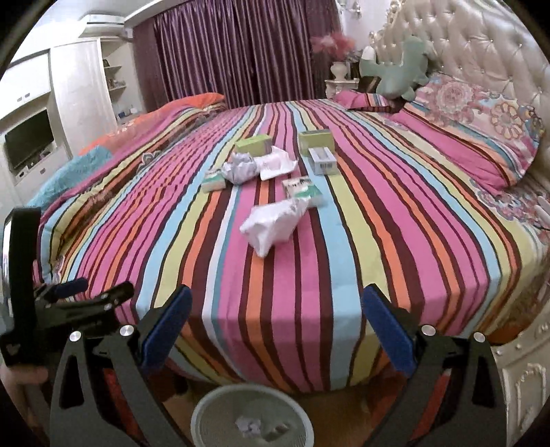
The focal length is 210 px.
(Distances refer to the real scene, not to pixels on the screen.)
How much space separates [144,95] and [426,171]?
11.653 ft

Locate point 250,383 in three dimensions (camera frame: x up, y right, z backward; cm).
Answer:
(-29.1, -5.2, -30.7)

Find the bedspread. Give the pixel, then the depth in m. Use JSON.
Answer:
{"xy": [309, 275], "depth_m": 0.239}

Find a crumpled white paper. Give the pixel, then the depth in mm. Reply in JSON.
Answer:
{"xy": [275, 224], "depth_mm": 236}

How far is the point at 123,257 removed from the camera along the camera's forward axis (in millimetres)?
301

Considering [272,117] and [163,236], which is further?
[272,117]

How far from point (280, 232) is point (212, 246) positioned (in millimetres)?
109

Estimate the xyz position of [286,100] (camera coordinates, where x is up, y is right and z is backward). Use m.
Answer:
(1.692, 0.105, -2.517)

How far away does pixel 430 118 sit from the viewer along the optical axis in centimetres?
55.2

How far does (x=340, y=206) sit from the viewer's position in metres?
0.328

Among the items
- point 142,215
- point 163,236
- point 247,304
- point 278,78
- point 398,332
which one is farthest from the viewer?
point 278,78

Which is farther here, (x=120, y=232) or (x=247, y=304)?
(x=120, y=232)

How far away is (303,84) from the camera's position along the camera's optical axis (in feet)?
7.767

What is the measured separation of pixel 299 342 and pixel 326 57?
2.254 metres

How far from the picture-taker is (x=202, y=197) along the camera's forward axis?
15.97 inches

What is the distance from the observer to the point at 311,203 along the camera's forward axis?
32.5 cm

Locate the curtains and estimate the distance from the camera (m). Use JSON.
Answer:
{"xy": [234, 52], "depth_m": 2.029}

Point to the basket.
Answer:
(253, 416)

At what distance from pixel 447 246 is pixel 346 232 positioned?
6.21 inches

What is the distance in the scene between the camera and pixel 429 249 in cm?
23.4

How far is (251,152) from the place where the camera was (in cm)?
49.9

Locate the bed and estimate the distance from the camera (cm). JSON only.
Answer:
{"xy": [395, 241], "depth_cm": 25.6}
